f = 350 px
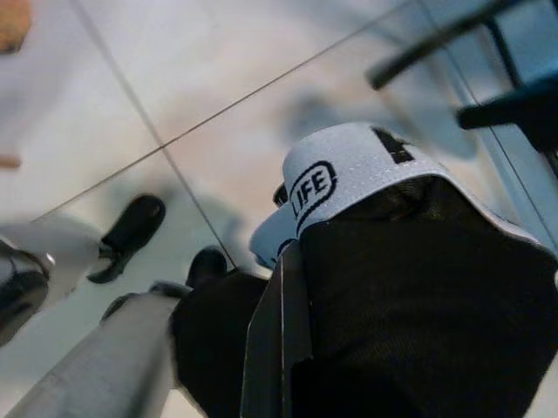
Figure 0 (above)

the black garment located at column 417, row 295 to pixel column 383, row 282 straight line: 0.3 in
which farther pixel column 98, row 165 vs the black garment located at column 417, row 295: Pixel column 98, row 165
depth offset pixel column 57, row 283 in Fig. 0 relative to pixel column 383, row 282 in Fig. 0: 11.7 in
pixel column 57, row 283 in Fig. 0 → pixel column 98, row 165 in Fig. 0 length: 12.4 in
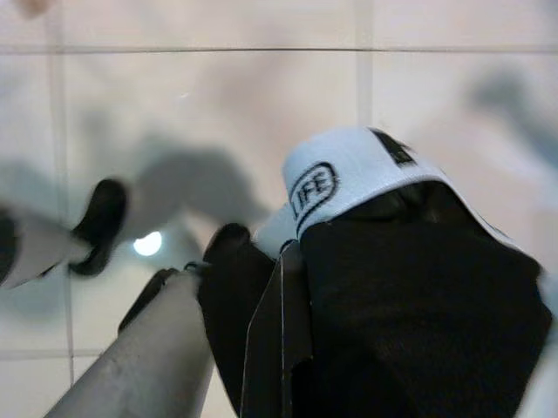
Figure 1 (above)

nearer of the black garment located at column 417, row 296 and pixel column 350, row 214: The black garment located at column 417, row 296
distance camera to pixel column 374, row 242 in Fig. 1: 3.8 in
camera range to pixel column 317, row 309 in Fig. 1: 3.0 in
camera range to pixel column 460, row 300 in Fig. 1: 3.2 in
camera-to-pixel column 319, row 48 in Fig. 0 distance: 25.9 in
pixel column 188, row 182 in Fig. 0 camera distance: 25.3 in
